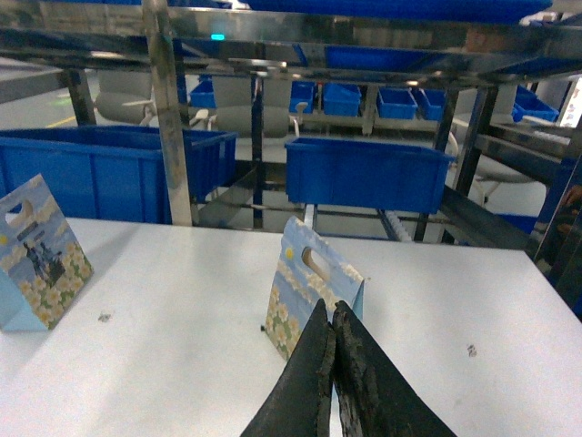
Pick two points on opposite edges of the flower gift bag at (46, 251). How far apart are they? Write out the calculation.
Actual size ≈ 18.4 cm
Opposite edges: (46, 184), (46, 330)
Apparent size = 330 - 184 = 146 px
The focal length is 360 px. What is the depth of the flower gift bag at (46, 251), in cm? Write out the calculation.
Depth = focal length · actual size / apparent size = 360 · 18.4 / 146 = 45.4 cm
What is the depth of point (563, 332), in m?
0.498
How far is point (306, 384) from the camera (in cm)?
6.8
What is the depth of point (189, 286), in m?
0.537
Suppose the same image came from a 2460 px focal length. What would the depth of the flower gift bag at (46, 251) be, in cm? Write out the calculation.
Depth = focal length · actual size / apparent size = 2460 · 18.4 / 146 = 310.0 cm
